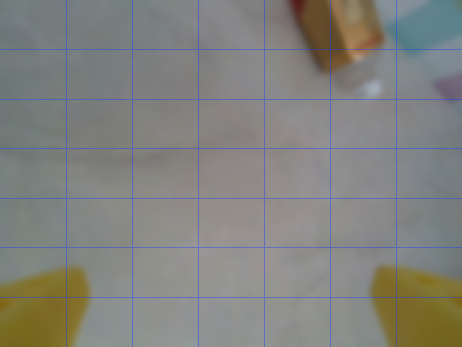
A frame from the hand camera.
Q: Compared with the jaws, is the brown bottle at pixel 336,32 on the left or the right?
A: Right.
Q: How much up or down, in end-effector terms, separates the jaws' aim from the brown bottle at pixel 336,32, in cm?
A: Up: 7.6 centimetres.
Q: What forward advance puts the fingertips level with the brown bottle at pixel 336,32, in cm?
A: 24.1 centimetres.
